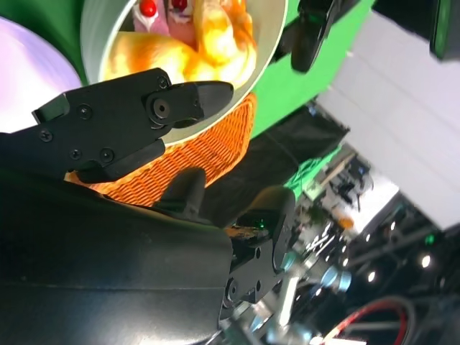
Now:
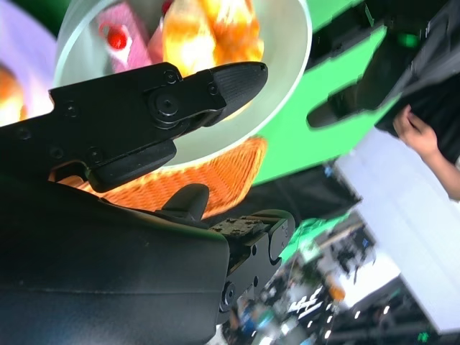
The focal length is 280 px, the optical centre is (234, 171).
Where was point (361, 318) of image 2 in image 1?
[372, 239]
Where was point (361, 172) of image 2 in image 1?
[343, 104]
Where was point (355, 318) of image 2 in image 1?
[366, 240]
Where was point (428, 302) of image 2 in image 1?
[428, 207]
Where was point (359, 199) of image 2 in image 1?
[347, 129]
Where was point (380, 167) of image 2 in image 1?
[360, 95]
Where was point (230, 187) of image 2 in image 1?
[231, 147]
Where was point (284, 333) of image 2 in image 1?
[309, 267]
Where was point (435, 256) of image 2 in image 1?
[427, 164]
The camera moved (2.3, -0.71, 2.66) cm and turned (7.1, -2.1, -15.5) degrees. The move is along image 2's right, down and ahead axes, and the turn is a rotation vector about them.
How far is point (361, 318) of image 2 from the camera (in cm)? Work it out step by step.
In image 1: (372, 239)
Lens distortion: small
Corrected for the turn = (372, 239) rotated by (-7.1, 2.1, 15.5) degrees = (362, 317)
Parallax in x = 362 - 361 = 1 px, too small to triangulate
Estimated depth ≈ 470.7 cm
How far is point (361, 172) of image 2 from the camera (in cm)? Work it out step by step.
In image 1: (343, 104)
Lens distortion: small
Corrected for the turn = (343, 104) rotated by (-7.1, 2.1, 15.5) degrees = (363, 171)
Parallax in x = 363 - 361 = 2 px, too small to triangulate
Estimated depth ≈ 255.9 cm
